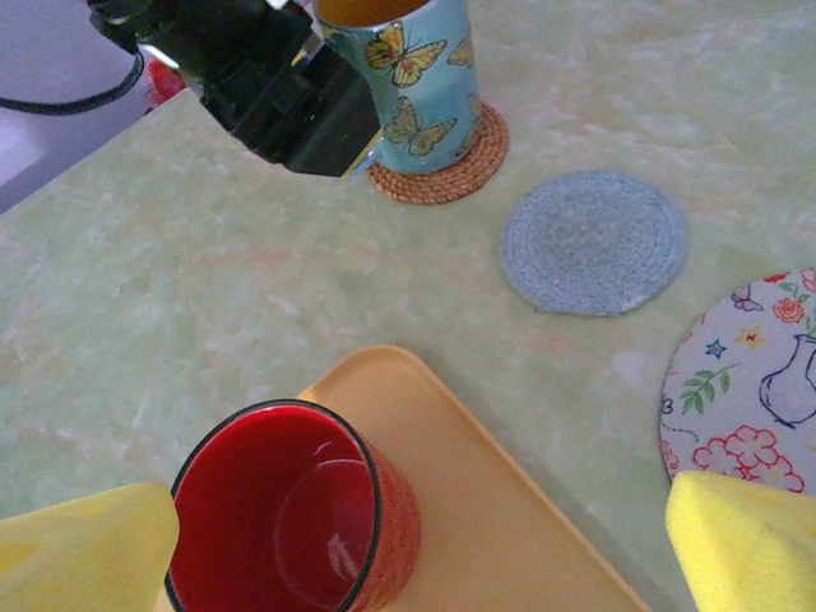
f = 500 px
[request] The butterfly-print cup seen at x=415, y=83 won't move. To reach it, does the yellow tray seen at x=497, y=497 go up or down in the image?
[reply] Up
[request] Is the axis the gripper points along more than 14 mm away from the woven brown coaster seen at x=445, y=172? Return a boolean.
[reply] True
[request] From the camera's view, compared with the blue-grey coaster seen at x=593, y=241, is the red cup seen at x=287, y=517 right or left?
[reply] Left
